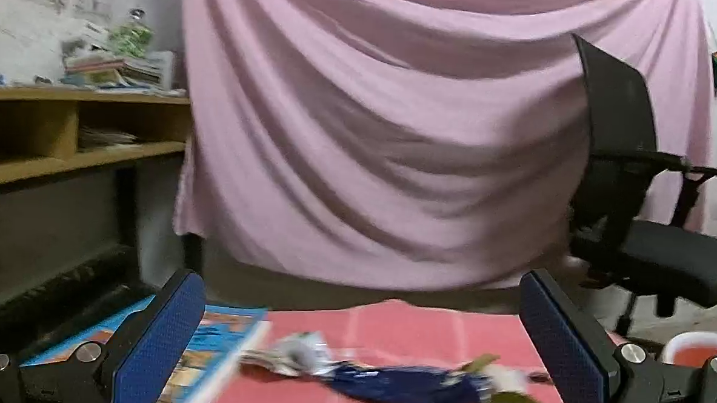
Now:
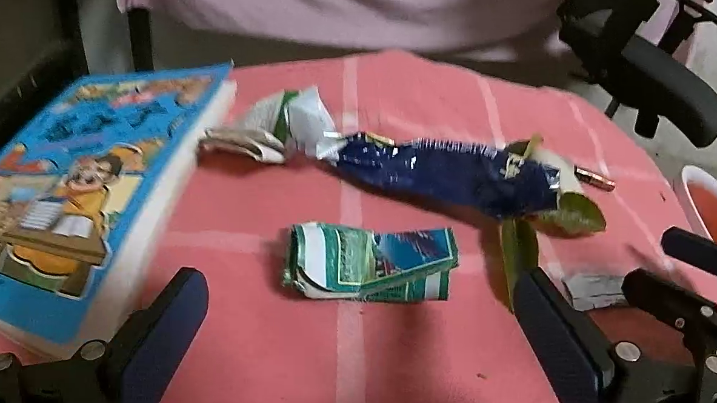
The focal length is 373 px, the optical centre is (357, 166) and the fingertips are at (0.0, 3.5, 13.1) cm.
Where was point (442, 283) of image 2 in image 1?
out of view
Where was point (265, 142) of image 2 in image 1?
[284, 362]
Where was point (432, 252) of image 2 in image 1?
out of view
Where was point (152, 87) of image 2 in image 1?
[211, 317]
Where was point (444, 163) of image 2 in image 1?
[401, 380]
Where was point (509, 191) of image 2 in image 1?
[443, 396]
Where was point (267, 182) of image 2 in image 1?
[282, 386]
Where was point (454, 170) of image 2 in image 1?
[408, 384]
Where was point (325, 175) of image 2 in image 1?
[321, 385]
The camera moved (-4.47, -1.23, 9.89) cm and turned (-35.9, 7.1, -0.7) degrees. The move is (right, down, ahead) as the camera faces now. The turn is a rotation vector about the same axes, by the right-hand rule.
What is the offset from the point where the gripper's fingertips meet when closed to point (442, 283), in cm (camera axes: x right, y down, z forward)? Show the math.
Same point in image 1: out of view, so can't triangulate
Depth by eye ≈ 13.1 cm
Right of the camera ≈ 3.2 cm
Down from the camera ≈ 4.3 cm
From the fingertips = (right, down, depth) - fingertips = (3.2, 4.3, 13.1) - (0.0, 3.5, 13.1) = (3.2, 0.8, 0.0) cm
Is that point where the fingertips would close? maybe
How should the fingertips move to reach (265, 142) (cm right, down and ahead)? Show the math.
Same point in image 1: (284, 362)
Lens distortion: too large to triangulate
Depth by eye ≈ 17.3 cm
Right of the camera ≈ -4.4 cm
Down from the camera ≈ -1.2 cm
From the fingertips = (right, down, depth) - fingertips = (-4.4, -1.2, 17.3) - (0.0, 3.5, 13.1) = (-4.4, -4.7, 4.2) cm
Is that point where the fingertips would close? no
